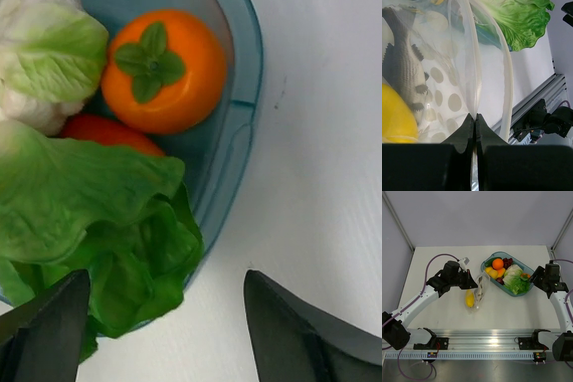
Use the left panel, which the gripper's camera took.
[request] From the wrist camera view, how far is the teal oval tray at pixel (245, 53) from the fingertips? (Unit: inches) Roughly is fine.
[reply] 6 in away.
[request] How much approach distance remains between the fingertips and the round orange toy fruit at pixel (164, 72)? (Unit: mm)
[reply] 157 mm ahead.
